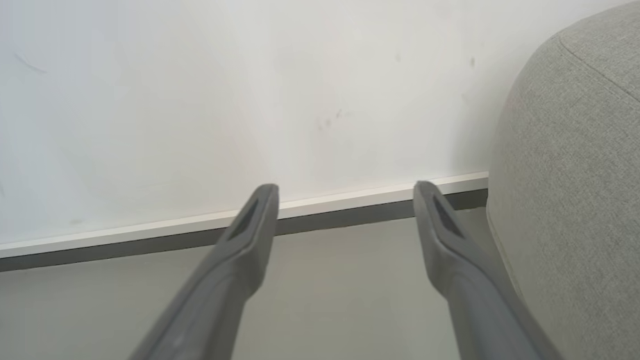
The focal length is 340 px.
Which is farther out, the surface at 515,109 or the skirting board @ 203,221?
I think the skirting board @ 203,221.

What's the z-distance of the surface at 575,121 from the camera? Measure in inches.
Approximately 8.0 in.

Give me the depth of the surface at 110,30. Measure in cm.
The depth is 41.5 cm.

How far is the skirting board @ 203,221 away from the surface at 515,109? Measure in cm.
49.9 cm or so.

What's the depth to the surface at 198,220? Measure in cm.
I'd estimate 59.6 cm.

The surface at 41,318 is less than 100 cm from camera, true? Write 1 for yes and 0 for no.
1

